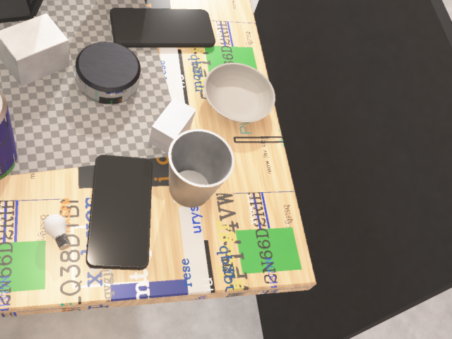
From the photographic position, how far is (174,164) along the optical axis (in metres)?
0.652

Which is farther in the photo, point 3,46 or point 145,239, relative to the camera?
point 3,46

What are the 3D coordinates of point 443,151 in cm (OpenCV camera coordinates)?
(30.0, -2.5, 73.1)

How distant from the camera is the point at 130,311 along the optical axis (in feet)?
4.637

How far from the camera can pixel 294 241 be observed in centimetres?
67.5

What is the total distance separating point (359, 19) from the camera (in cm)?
93.7

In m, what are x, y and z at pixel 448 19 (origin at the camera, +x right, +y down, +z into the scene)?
(0.311, -0.210, 0.739)

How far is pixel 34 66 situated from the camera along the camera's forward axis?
26.65 inches

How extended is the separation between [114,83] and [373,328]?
1.191m

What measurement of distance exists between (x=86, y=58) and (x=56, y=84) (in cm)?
5.5

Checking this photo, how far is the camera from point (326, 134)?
1069 millimetres

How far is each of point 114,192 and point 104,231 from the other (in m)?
0.052

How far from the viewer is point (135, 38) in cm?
76.6

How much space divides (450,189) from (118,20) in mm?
527

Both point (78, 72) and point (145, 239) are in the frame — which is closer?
point (145, 239)

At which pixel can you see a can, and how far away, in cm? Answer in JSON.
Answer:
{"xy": [107, 73], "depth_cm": 69.1}

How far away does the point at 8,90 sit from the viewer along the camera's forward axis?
0.685 meters

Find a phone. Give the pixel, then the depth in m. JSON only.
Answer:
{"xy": [120, 213], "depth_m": 0.629}

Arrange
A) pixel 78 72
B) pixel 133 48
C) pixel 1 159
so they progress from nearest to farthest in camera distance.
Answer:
pixel 1 159 → pixel 78 72 → pixel 133 48
